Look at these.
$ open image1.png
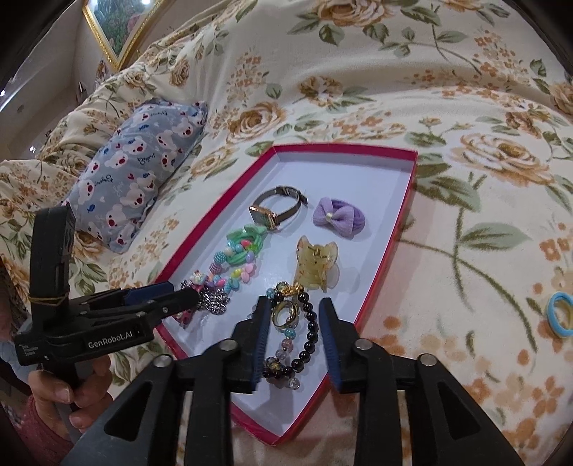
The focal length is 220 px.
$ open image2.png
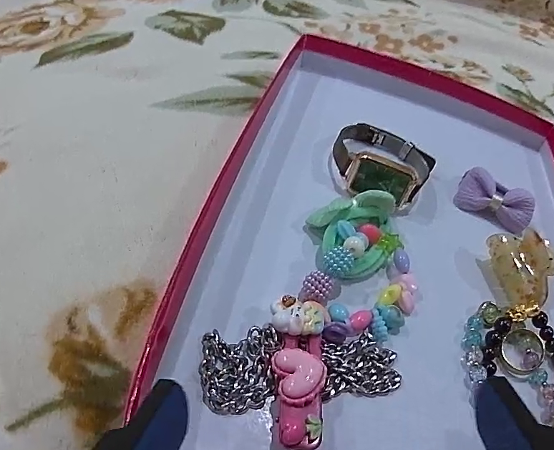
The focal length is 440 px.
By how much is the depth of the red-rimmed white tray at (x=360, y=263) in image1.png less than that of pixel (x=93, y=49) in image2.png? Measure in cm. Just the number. 17.4
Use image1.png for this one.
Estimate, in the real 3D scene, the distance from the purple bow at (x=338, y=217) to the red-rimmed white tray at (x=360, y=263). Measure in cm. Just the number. 4.7
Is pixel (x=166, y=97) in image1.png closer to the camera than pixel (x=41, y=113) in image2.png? No.
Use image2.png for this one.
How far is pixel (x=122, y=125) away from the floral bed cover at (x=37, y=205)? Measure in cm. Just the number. 7.8
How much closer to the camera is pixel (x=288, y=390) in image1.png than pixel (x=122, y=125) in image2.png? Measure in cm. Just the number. 13.9
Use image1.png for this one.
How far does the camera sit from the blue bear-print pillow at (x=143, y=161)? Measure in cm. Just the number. 49.7
